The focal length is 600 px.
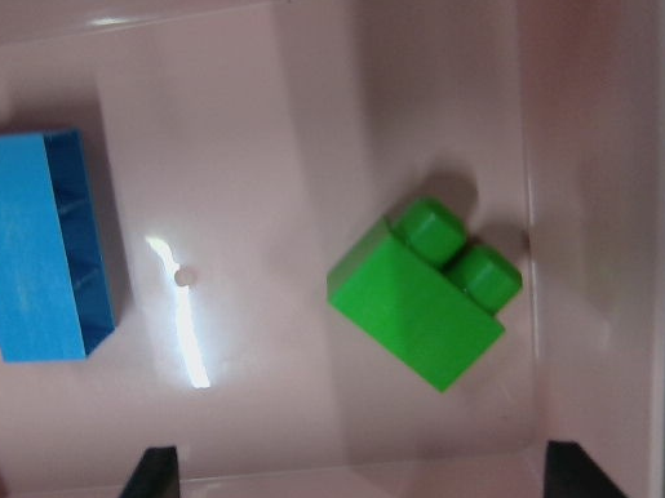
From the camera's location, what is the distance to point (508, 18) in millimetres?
233

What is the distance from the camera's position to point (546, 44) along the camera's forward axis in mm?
213

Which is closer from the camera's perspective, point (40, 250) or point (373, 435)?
point (40, 250)

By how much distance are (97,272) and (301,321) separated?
9.2cm

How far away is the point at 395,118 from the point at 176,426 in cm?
18.0

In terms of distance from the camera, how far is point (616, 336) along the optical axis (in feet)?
0.62

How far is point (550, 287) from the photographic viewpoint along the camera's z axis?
243mm

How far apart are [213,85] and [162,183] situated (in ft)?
0.16

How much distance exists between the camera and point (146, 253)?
265 mm

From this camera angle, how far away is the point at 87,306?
0.25m

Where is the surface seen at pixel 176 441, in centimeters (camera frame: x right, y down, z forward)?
(-7.7, 9.5, 29.4)

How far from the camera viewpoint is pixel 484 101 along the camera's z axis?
0.795 feet

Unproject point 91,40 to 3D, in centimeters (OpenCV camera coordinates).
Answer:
(-9.8, -8.4, 23.8)

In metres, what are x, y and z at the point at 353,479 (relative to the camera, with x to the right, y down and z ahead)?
(0.010, 0.111, 0.291)

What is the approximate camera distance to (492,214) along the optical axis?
10.07 inches

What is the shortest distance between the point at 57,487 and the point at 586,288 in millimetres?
269

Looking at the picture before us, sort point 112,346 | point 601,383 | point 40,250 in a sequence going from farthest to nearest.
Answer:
point 112,346 → point 40,250 → point 601,383

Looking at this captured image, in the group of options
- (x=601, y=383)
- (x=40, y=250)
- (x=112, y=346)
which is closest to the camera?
(x=601, y=383)

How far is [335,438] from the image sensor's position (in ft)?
0.96

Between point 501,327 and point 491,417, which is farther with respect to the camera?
point 491,417

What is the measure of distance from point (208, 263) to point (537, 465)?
0.586 ft

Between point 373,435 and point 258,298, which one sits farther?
point 373,435

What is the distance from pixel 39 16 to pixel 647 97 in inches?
7.63
